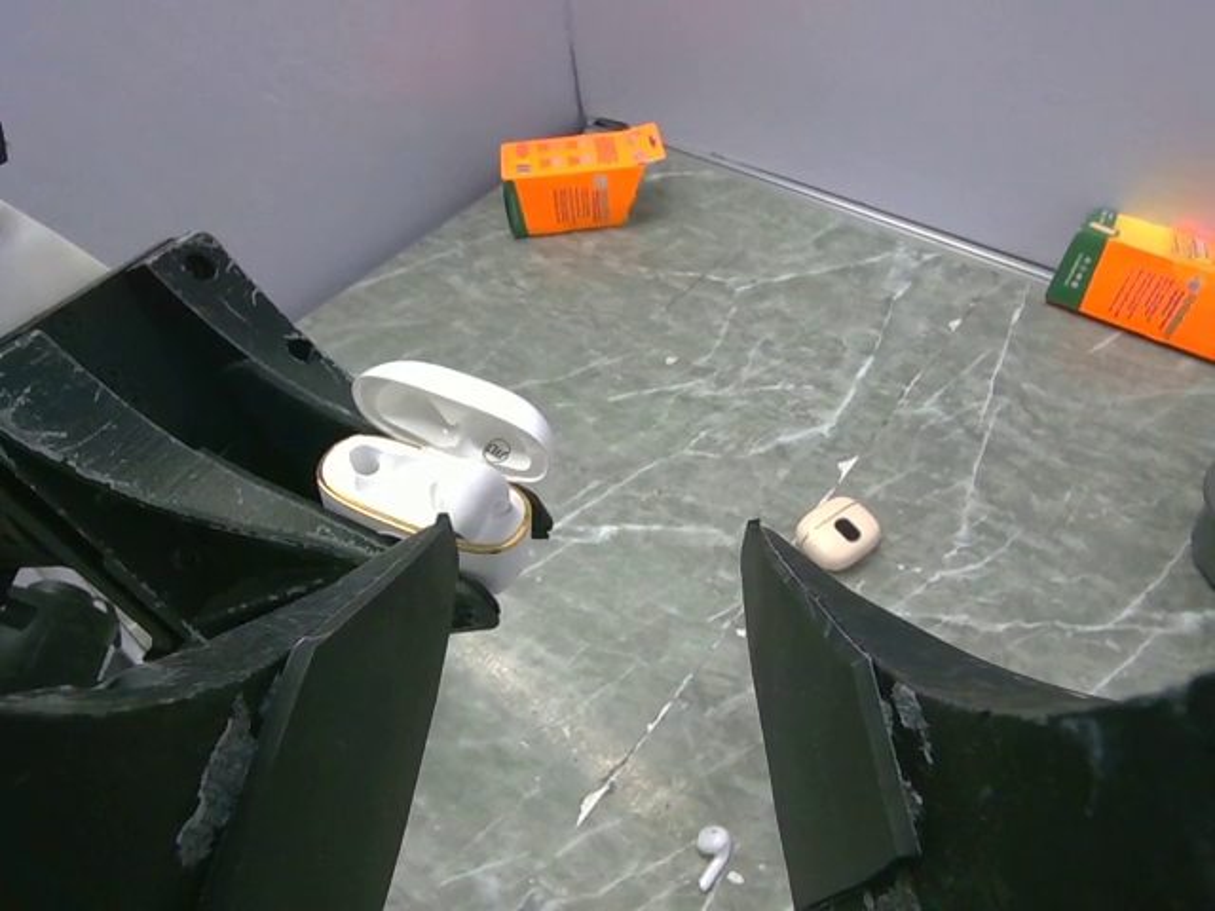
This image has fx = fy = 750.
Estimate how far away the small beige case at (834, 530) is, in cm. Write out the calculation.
Actual size ≈ 4.5 cm
Endpoints: (815, 511), (863, 559)
Apparent size = sqrt((863 - 815)^2 + (559 - 511)^2) = 68 px
Depth = focal length * actual size / apparent size = 750 * 4.5 / 68 = 49.6 cm
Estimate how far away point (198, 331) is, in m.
0.194
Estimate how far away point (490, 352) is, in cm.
67.1
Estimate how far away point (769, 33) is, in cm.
73.3
